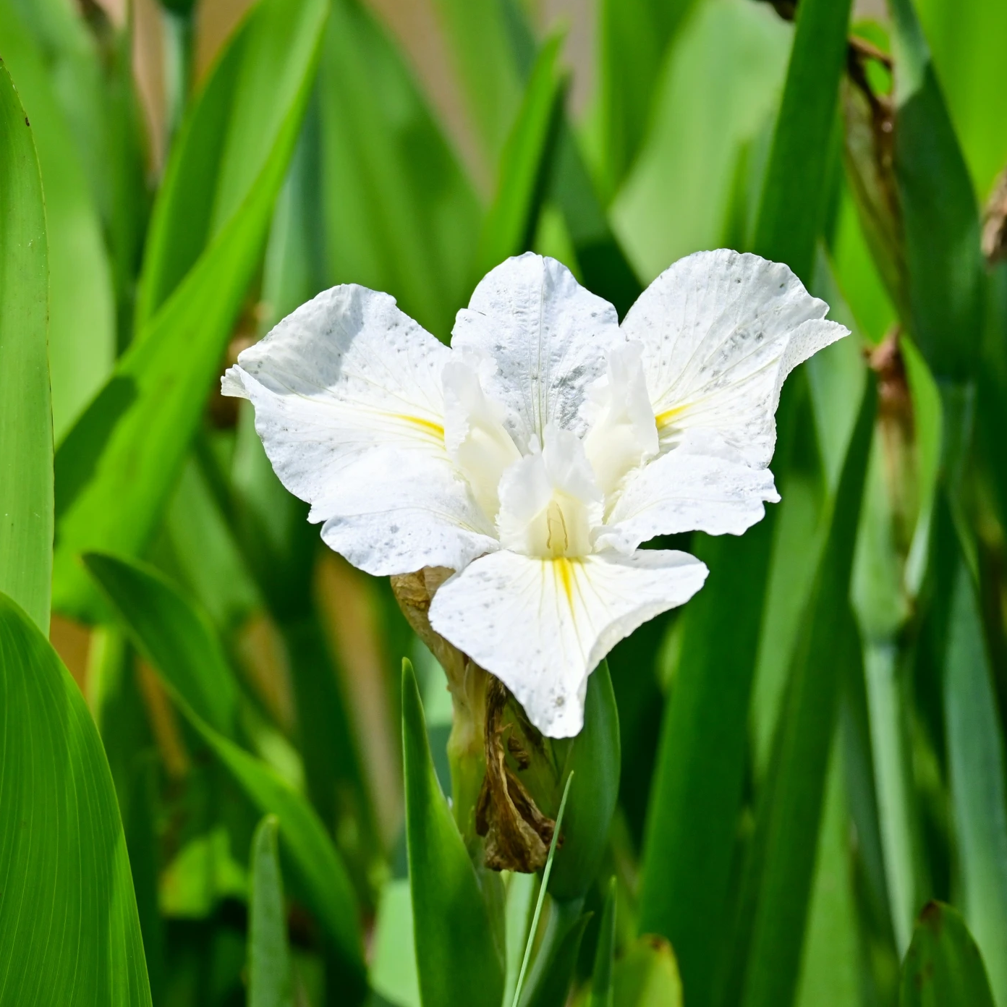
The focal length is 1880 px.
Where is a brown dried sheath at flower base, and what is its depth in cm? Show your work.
Pixel: (485, 741)
Edges: (420, 571), (532, 869)
Size in pixels = sqrt((532 - 420)^2 + (869 - 571)^2) = 318 px
Actual size: about 5.5 cm
Distance from the camera = focal length * actual size / size in pixels = 1880 * 5.5 / 318 = 32.5 cm
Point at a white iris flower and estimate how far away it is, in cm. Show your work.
Pixel: (539, 445)
Edges: (284, 480), (845, 333)
Size in pixels = sqrt((845 - 284)^2 + (480 - 333)^2) = 580 px
Actual size: about 9.7 cm
Distance from the camera = focal length * actual size / size in pixels = 1880 * 9.7 / 580 = 31.4 cm
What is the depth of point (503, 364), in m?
0.329
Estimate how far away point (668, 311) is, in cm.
32.2
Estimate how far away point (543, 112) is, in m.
0.480
